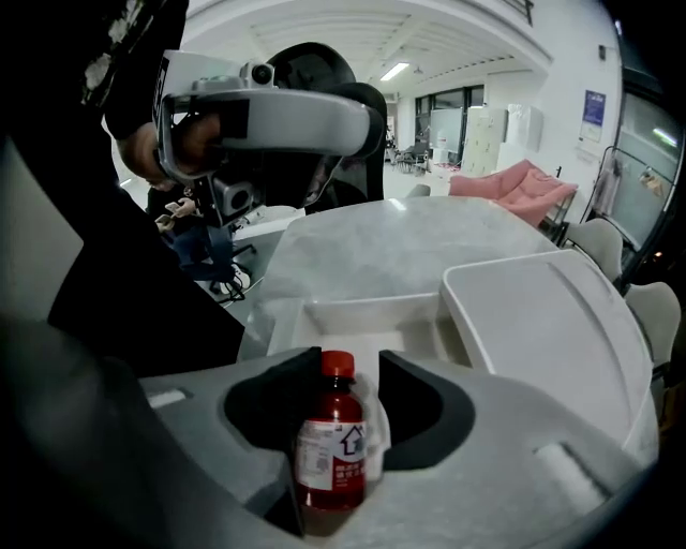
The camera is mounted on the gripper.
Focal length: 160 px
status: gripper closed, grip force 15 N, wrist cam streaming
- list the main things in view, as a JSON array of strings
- ["bottle", "gripper jaws", "table", "white bin", "lid", "pink chair", "grey chairs", "clothes rack", "lockers", "wall poster", "person", "ceiling light"]
- Which is the more distant of the marbled table located at column 376, row 241 and the spot at column 405, row 159? Tell me briefly.
- Looks like the spot at column 405, row 159.
- From the spot at column 407, row 129, how far is the marbled table located at column 376, row 241? Tell me briefly.
- Best guess: 667.4 cm.
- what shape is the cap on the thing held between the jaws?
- The cap is round, like a short cylinder.
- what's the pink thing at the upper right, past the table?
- a pink lounge chair
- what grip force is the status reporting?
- The reported grip force is 15 N.
